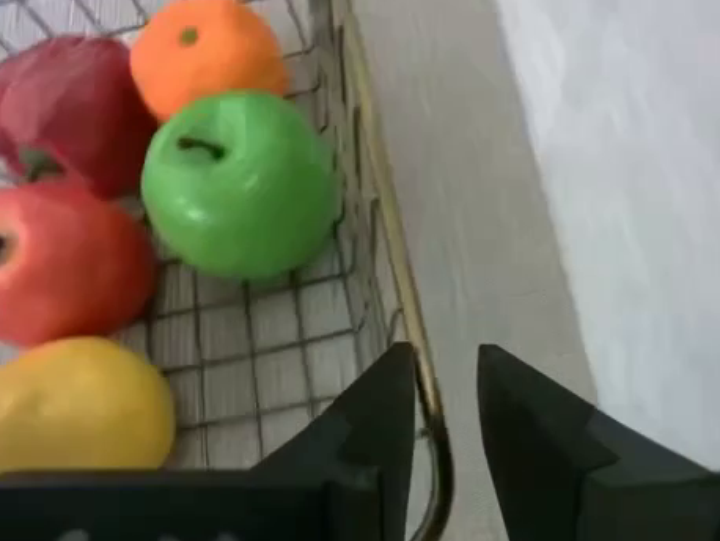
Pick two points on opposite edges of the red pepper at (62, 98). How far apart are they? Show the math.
Actual span ~ 6.3 cm
Endpoints: (44, 169), (79, 35)
Span in pixels = sqrt((79 - 44)**2 + (169 - 35)**2) = 138 px
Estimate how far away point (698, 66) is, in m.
0.274
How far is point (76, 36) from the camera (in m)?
0.226
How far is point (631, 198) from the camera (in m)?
0.254
